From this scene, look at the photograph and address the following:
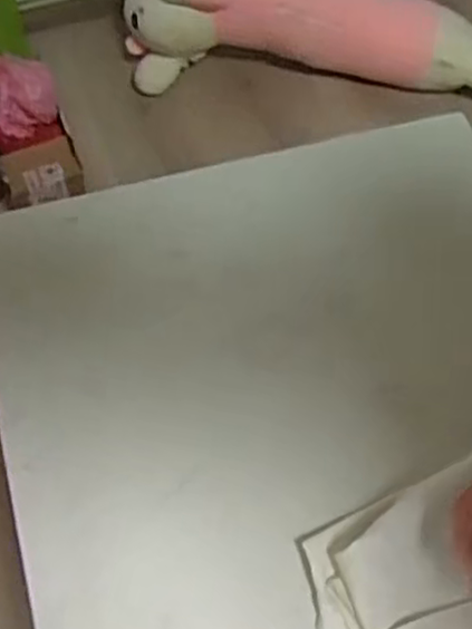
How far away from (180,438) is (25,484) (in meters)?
0.128

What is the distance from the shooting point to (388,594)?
512 millimetres

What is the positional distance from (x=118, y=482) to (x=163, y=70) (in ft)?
3.036

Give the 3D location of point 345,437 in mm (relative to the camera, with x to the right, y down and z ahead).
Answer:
(89, 101, 604)

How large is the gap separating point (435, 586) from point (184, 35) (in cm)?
100.9

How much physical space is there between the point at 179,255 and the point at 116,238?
5.8 cm

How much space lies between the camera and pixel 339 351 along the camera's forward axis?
2.117ft

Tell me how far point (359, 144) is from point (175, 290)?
0.805ft

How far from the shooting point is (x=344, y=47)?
1307mm

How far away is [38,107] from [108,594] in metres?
0.795

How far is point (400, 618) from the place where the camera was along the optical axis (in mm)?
507

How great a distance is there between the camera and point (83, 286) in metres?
0.649

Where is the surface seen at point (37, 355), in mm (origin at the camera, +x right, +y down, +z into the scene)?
(-170, 35, 627)

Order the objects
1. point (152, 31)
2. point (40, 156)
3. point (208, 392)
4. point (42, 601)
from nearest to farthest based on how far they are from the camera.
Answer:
point (42, 601) → point (208, 392) → point (40, 156) → point (152, 31)

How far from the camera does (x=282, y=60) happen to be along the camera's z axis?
1332 mm

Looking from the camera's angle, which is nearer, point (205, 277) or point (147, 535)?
point (147, 535)

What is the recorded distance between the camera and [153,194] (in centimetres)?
70.7

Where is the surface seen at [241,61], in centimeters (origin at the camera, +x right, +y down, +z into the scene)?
(0.8, -43.0, 132.6)

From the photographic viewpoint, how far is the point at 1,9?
112.2 cm

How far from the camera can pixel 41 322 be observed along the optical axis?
0.636 metres

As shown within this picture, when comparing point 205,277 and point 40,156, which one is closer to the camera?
point 205,277

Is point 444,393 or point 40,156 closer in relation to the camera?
point 444,393

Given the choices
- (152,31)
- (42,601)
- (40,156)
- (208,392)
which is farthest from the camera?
(152,31)
